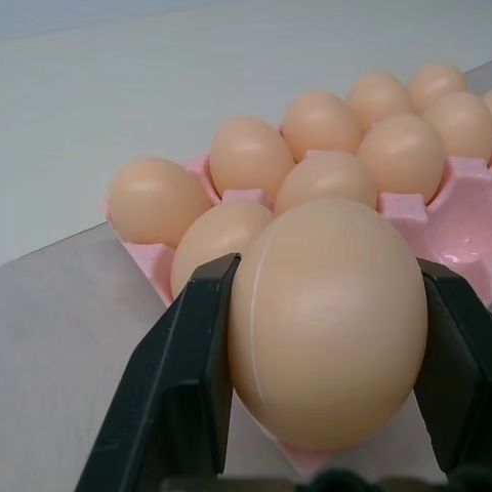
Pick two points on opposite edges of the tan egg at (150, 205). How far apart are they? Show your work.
Real size ≈ 4.1 cm
Opposite edges: (122, 239), (182, 168)
Apparent size = √((182 − 122)² + (239 − 168)²) = 93 px
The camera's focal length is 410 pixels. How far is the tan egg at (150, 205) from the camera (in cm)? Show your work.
Depth = focal length × real size / apparent size = 410 × 4.1 / 93 = 18.1 cm
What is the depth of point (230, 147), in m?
0.193
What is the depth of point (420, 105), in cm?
25.4
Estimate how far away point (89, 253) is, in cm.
20.4
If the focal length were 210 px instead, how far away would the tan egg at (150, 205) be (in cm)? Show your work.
Depth = focal length × real size / apparent size = 210 × 4.1 / 93 = 9.3 cm
